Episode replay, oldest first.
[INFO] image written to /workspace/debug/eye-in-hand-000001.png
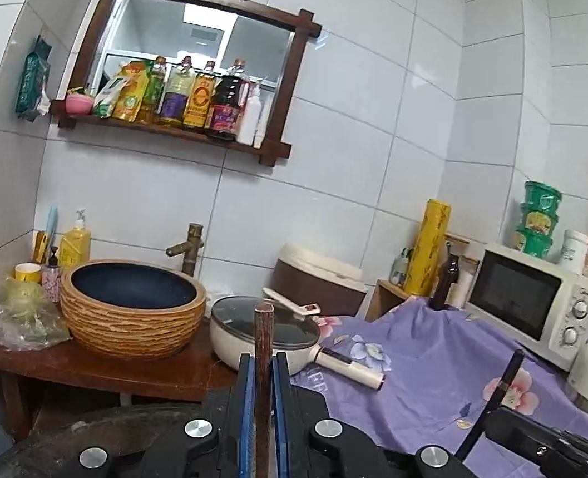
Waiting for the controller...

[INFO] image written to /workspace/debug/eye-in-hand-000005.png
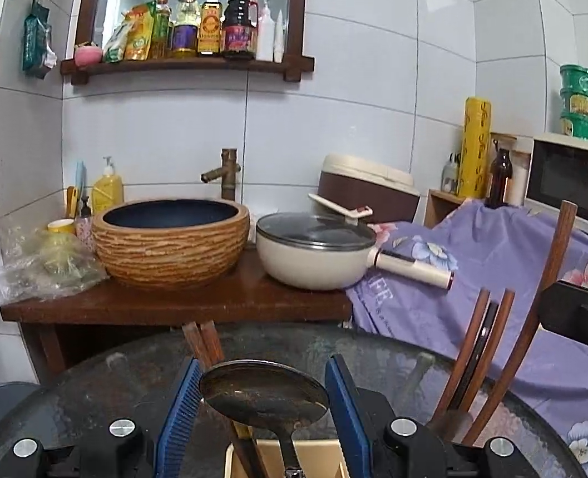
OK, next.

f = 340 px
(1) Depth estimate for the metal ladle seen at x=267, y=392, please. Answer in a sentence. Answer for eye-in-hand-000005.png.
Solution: I'd say 106 millimetres.
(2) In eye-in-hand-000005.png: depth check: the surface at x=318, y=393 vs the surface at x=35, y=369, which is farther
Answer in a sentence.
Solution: It would be the surface at x=35, y=369.
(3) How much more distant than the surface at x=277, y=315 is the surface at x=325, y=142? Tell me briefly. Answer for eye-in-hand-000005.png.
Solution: Approximately 414 millimetres.
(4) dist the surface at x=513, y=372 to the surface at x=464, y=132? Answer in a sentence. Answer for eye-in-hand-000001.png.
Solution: I'd say 1378 millimetres.
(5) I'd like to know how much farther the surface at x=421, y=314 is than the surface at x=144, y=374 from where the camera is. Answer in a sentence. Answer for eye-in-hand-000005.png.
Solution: The surface at x=421, y=314 is 278 millimetres farther back.
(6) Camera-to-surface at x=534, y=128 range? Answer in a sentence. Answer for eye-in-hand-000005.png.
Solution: I'd estimate 892 millimetres.
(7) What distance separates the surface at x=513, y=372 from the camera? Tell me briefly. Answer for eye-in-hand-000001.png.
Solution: Roughly 148 millimetres.
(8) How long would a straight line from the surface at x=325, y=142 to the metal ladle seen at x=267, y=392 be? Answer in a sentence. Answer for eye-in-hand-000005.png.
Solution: It's about 1058 millimetres.
